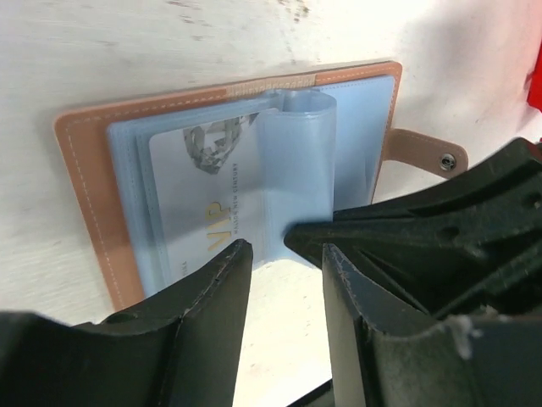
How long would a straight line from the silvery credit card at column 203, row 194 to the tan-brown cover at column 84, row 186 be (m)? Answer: About 0.044 m, straight-line.
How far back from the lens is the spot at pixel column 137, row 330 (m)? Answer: It's roughly 0.058 m from the lens.
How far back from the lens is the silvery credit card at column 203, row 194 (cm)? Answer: 15.5 cm or so.
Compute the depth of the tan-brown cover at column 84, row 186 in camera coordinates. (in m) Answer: Around 0.133 m.
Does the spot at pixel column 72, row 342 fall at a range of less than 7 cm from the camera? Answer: Yes.
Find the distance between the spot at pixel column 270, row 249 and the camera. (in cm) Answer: I'd say 19.8 cm.
